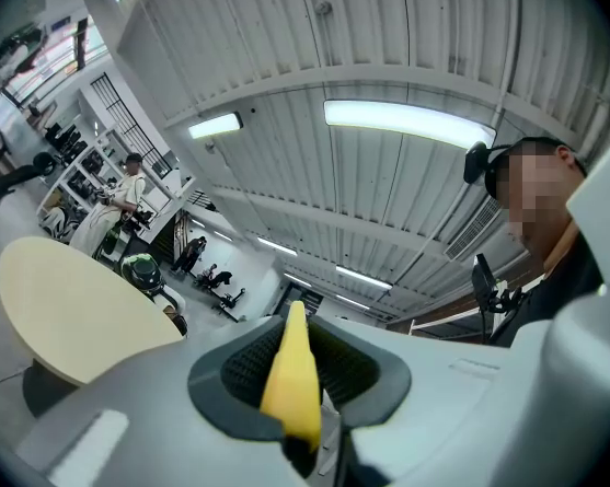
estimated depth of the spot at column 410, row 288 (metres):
3.531
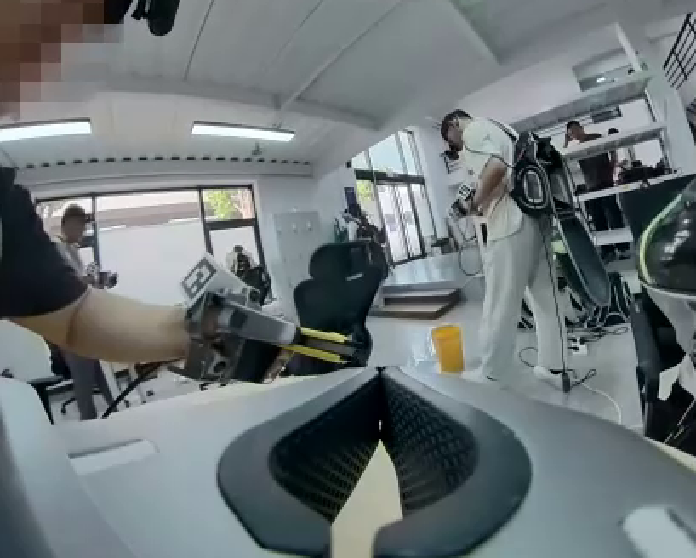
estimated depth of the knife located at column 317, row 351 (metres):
0.250
